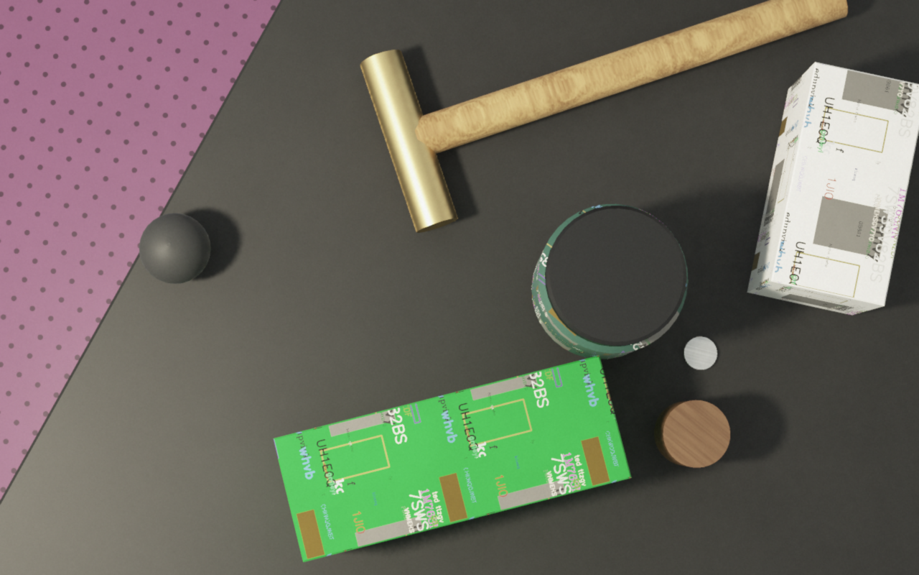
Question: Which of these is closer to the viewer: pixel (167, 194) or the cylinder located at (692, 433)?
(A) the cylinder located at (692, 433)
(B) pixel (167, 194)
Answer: A

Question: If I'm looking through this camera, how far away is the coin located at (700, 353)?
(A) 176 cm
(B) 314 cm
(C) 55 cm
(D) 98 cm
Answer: D

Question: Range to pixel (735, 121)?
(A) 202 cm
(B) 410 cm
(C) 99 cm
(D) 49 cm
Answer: C

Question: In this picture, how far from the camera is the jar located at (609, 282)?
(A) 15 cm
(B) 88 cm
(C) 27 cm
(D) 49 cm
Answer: B

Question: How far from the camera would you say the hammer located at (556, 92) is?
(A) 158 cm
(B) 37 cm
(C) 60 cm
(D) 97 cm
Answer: D

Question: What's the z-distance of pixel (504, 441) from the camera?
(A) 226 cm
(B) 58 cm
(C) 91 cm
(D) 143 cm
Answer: C

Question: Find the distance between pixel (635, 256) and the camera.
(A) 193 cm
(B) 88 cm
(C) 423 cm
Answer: B

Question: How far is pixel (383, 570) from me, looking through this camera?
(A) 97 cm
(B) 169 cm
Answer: A

